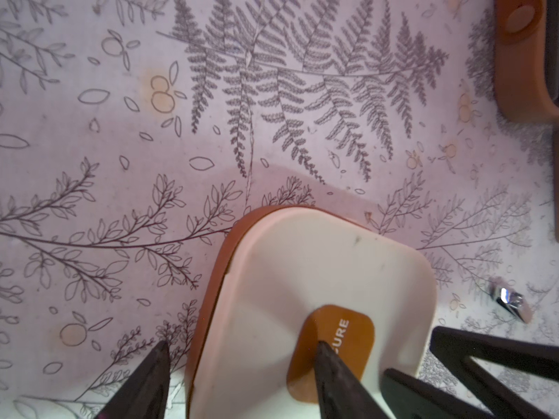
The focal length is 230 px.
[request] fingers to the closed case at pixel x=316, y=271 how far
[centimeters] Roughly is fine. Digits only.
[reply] 4
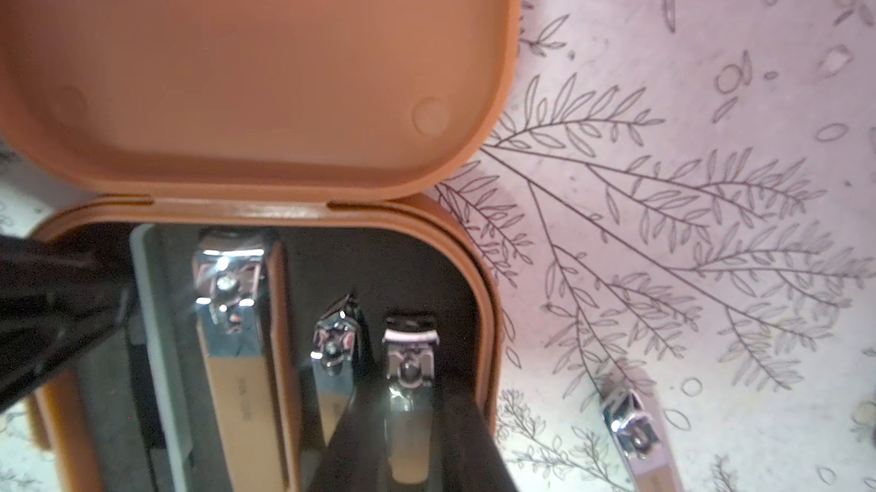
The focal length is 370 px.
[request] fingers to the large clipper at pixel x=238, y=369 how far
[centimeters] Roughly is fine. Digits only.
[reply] 4
